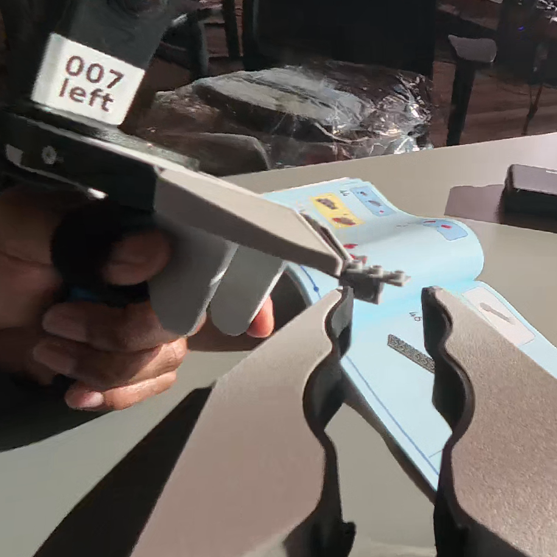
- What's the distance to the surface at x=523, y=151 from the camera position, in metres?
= 0.508
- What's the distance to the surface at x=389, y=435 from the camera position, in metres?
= 0.233
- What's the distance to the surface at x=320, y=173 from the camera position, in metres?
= 0.473
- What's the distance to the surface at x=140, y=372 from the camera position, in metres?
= 0.238
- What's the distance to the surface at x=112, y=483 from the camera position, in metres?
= 0.080
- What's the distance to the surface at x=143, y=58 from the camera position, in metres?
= 0.258
